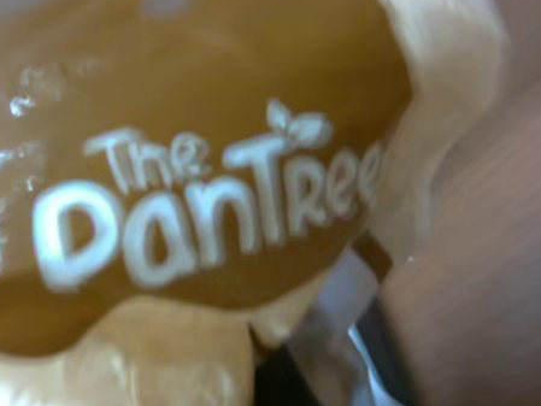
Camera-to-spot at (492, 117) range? Close to 283 mm.
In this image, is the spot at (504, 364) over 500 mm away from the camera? No.
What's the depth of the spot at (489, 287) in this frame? That's 235 mm.
